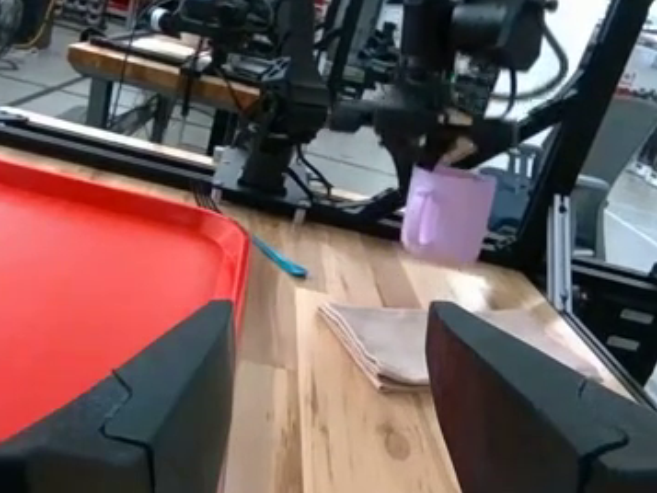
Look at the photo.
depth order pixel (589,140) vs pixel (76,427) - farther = Pixel (589,140).
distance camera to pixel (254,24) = 1671mm.
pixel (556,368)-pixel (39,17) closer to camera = Pixel (556,368).
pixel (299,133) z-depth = 732mm.
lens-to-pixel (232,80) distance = 1647mm.
